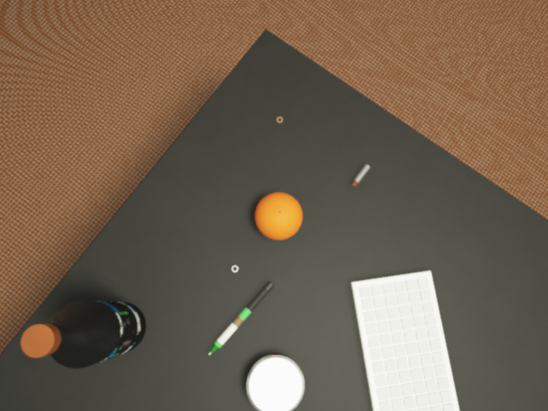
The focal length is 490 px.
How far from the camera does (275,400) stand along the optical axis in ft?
2.348

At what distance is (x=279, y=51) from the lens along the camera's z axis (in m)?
0.864

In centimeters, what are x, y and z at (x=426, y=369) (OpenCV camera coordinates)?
(23.2, 24.9, 75.1)

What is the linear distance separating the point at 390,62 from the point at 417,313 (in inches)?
42.29

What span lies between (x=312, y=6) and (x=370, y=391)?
4.282 feet

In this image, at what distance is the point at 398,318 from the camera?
767 millimetres

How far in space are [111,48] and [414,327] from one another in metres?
1.295

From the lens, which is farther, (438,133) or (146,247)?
(438,133)

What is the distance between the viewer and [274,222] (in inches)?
28.99

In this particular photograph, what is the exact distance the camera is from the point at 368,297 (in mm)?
772

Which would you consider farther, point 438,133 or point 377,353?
point 438,133

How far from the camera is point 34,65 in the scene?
61.11 inches

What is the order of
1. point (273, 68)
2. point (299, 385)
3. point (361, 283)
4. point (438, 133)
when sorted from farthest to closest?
point (438, 133)
point (273, 68)
point (361, 283)
point (299, 385)

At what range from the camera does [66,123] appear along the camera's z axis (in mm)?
1520

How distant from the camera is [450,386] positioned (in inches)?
29.55

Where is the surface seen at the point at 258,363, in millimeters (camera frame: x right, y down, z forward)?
(-23, 232, 726)

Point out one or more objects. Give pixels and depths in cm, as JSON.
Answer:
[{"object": "bottle", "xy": [86, 333], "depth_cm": 54.0}, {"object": "marker", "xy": [242, 317], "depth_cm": 75.9}, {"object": "can", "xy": [275, 385], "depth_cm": 72.0}]

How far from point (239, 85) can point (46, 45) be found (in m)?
1.023
